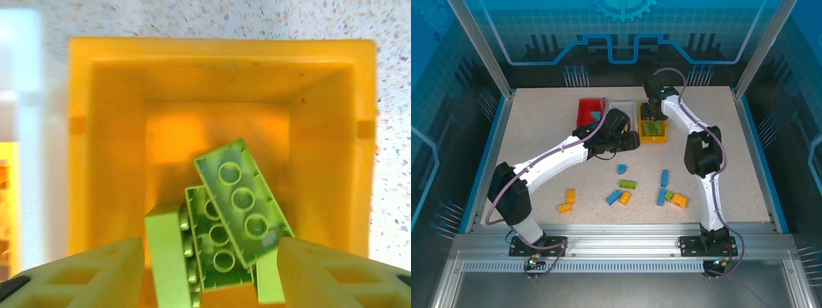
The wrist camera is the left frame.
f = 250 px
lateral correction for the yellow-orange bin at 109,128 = left
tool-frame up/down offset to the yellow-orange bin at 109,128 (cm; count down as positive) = -3.4
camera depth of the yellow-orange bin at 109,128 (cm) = 11.3
